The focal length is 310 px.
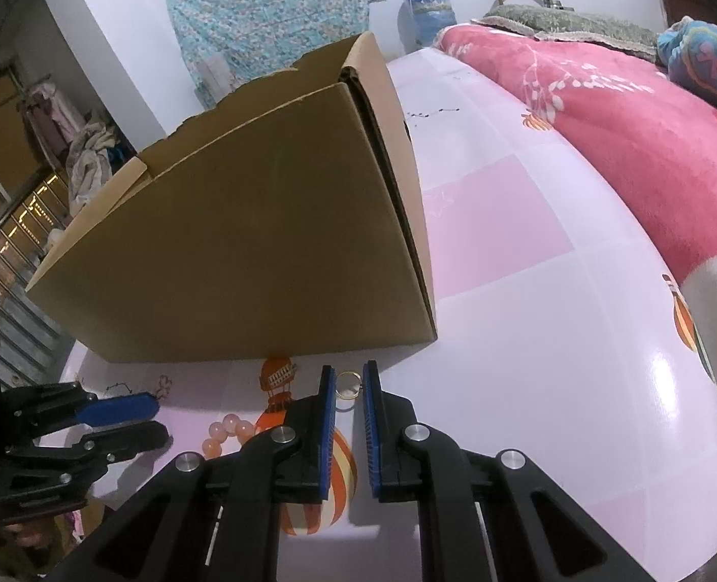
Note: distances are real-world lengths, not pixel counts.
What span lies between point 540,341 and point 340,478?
10.0 centimetres

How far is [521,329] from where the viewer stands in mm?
121

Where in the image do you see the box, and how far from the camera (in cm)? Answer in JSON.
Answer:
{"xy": [259, 247], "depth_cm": 9.6}

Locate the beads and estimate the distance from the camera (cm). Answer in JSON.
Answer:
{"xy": [228, 433], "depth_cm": 14.0}

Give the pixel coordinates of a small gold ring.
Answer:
(349,385)

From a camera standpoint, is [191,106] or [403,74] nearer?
[403,74]

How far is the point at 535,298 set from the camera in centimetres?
12.3

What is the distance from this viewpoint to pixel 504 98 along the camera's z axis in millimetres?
252

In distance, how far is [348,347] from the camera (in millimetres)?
147

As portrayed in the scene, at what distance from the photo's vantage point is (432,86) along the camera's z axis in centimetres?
35.0

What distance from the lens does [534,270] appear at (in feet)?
0.427

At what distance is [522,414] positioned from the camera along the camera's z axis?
0.101 metres

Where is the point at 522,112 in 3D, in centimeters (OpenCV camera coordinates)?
(14.6, -15.8, 21.6)

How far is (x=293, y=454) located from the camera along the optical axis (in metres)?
0.073

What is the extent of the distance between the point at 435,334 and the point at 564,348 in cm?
5.8

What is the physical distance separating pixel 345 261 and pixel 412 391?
66mm

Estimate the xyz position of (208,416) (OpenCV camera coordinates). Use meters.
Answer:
(-0.085, 0.072, 0.155)

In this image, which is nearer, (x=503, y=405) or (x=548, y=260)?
(x=503, y=405)

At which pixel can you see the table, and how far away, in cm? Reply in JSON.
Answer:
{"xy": [528, 318], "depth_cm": 12.1}

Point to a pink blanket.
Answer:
(629, 131)

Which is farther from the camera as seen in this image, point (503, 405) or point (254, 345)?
point (254, 345)

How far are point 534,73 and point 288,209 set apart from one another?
1.163ft
